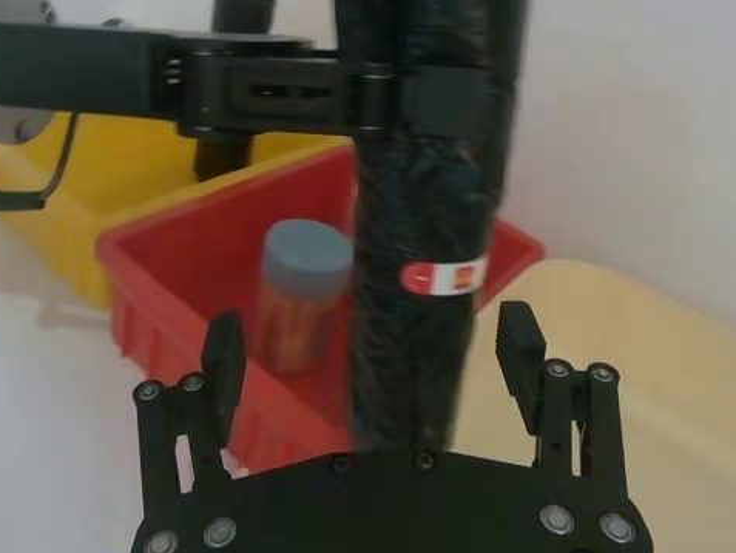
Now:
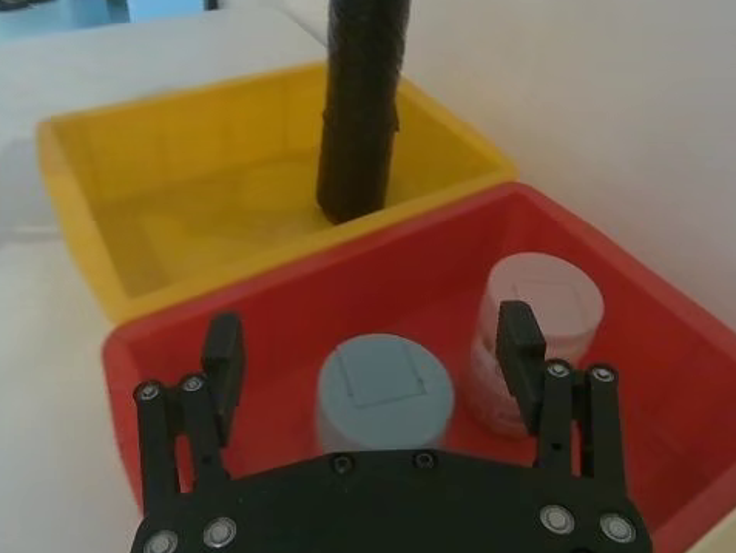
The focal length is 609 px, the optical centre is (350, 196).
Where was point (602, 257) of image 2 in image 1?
hidden
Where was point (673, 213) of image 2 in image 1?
hidden
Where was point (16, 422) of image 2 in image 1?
out of view
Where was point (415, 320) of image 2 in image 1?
hidden
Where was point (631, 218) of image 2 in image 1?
hidden
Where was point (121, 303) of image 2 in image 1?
[98, 221]
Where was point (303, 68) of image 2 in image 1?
hidden
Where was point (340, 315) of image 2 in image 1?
[248, 236]
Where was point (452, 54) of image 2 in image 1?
hidden
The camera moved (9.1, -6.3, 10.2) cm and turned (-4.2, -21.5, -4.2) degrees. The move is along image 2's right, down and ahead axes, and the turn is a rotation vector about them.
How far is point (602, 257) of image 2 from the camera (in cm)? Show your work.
Same point in image 1: hidden, so can't triangulate
Depth by eye ≈ 30.4 cm
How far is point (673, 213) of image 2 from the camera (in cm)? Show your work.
Same point in image 1: hidden, so can't triangulate
Depth by eye ≈ 34.2 cm
